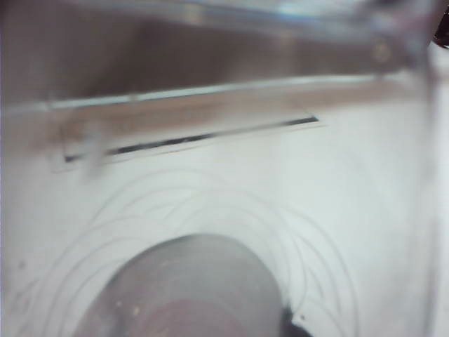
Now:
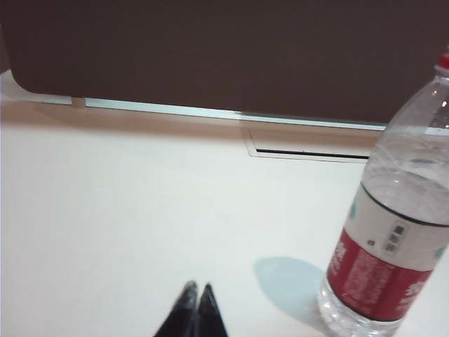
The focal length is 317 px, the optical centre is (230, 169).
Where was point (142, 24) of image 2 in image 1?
out of view
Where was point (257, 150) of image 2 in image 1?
[66, 159]
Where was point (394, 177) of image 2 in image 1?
out of view
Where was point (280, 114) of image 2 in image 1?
[104, 93]
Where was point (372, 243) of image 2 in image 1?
out of view
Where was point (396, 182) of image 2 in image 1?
out of view
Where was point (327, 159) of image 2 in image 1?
[170, 150]
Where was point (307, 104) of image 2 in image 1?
[137, 73]
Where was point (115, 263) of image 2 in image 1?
out of view
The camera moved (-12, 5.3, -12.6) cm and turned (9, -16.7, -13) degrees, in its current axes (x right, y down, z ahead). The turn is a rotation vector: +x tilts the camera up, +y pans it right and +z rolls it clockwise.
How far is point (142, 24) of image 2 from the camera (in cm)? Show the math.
Match in image 1: out of view, so can't triangulate
Depth ~ 51.2 cm
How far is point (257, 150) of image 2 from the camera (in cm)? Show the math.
Match in image 1: (66, 159)
Lens distortion: small
Corrected for the turn = (66, 159) rotated by (-9, 16.7, 13) degrees = (170, 184)
Parallax in x = 170 - 257 = -87 px
Pixels from centre = 170 - 230 = -60 px
Depth = (focal length * move right - pixels from centre * move ahead) / parallax = (317 * (-12) - (-60) * (-12.6)) / (-87) = (-3804 - 756) / (-87) = -4560 / (-87) = 52.4 cm
